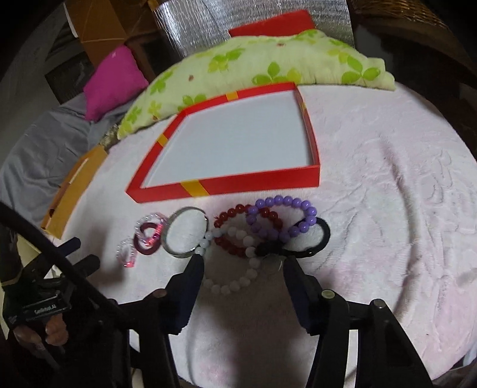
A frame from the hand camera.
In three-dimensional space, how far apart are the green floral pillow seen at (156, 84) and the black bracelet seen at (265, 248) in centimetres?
61.8 cm
